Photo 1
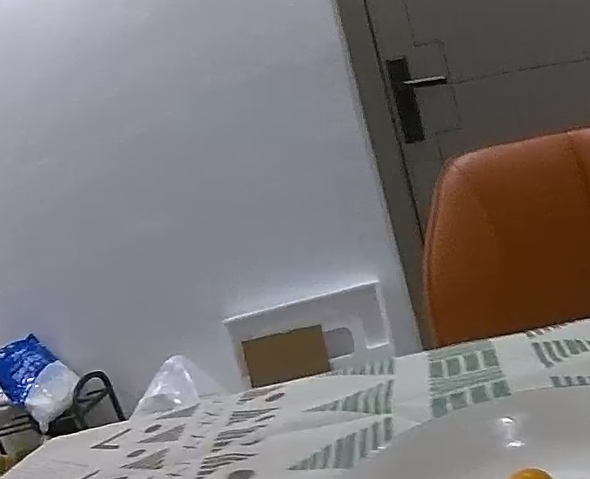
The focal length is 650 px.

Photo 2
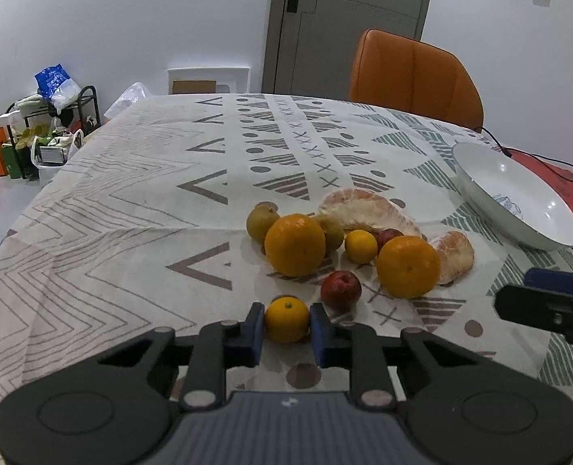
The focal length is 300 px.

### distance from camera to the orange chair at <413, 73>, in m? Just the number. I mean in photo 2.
0.73

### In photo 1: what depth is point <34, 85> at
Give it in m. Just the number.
1.92

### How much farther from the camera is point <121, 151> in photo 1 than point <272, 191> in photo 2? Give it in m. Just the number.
1.63

